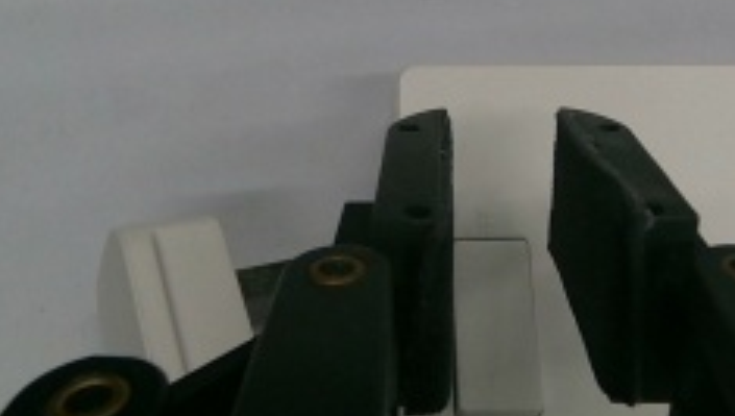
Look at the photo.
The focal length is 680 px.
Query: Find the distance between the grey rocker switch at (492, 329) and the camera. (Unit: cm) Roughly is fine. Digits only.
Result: 11
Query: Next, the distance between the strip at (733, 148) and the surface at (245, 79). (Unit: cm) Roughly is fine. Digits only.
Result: 10
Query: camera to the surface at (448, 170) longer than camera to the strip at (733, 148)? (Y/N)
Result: N
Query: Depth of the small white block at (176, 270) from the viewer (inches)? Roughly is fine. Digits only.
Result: 4
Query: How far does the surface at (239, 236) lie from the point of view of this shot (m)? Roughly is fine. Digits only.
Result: 0.14
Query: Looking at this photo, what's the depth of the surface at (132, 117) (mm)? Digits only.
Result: 153
